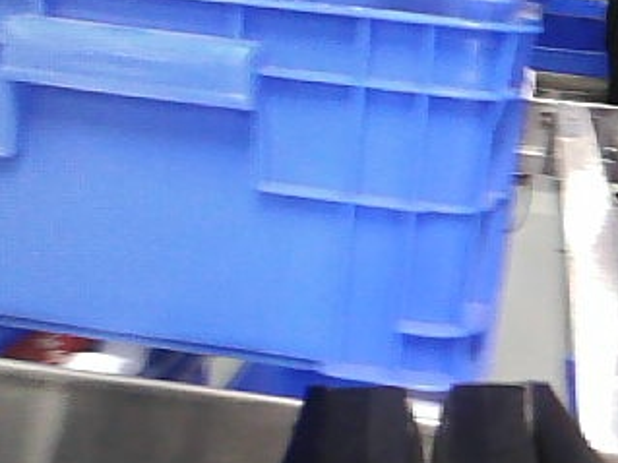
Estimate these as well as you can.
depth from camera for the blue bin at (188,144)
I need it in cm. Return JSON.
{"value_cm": 40.5}
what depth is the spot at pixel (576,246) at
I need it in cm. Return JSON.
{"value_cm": 68.3}
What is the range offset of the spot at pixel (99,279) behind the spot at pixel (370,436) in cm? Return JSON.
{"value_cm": 33.8}
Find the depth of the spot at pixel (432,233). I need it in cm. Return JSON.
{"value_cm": 40.3}
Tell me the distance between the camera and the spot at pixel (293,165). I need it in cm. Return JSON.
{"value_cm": 39.8}
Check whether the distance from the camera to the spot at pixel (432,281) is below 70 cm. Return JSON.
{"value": true}
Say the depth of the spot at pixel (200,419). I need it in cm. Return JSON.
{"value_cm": 38.2}
